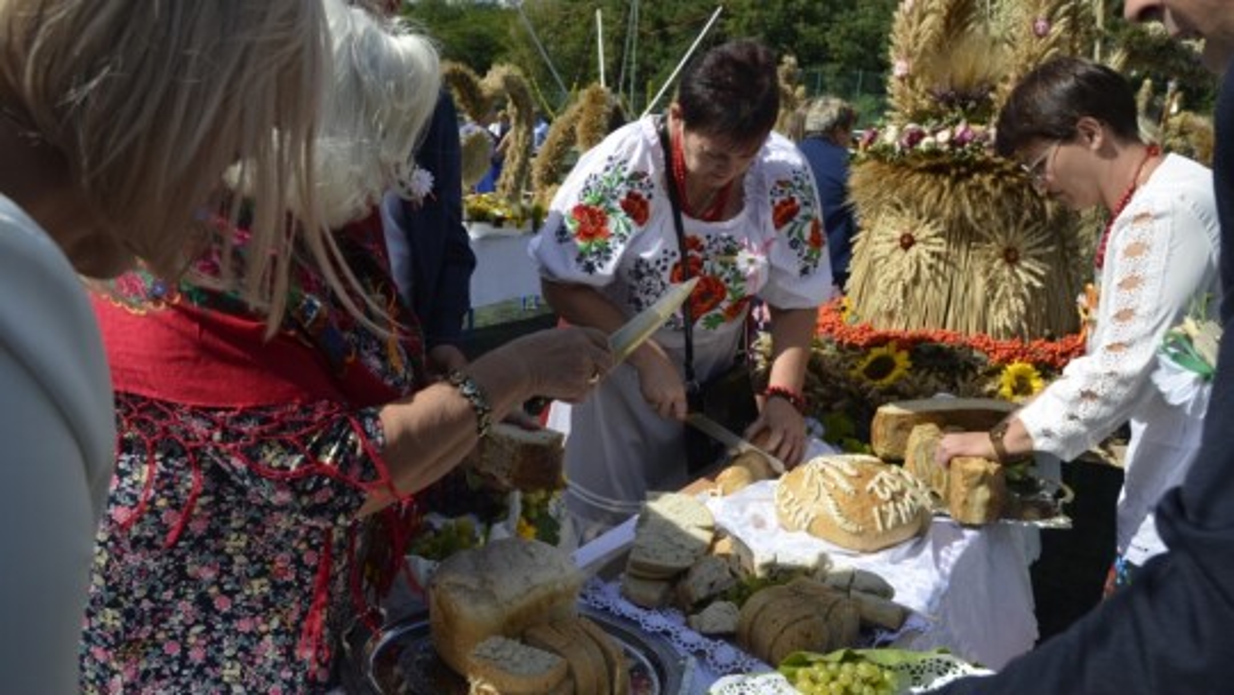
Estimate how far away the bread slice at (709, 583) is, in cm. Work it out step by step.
Endpoints: (675, 598), (732, 568)
Physical size ≈ 10.2 cm
Size in the image = √((732 − 675)² + (598 − 568)²) = 64 px
Focal length ≈ 1130 px
Distance from the camera = focal length × physical size ÷ size in the image = 1130 × 10.2 ÷ 64 = 180.1 cm
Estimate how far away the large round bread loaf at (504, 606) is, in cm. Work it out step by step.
Endpoints: (432, 637), (571, 558)
Physical size ≈ 20.1 cm
Size in the image = √((571 − 432)² + (637 − 558)²) = 160 px
Distance from the camera = focal length × physical size ÷ size in the image = 1130 × 20.1 ÷ 160 = 142.0 cm
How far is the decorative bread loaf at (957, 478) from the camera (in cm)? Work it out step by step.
Endpoints: (905, 449), (1003, 507)
Physical size ≈ 23.2 cm
Size in the image = √((1003 − 905)² + (507 − 449)²) = 114 px
Distance from the camera = focal length × physical size ÷ size in the image = 1130 × 23.2 ÷ 114 = 230.0 cm
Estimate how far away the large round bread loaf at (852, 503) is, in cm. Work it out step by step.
Endpoints: (778, 479), (928, 529)
Physical size ≈ 29.5 cm
Size in the image = √((928 − 778)² + (529 − 479)²) = 158 px
Distance from the camera = focal length × physical size ÷ size in the image = 1130 × 29.5 ÷ 158 = 211.0 cm
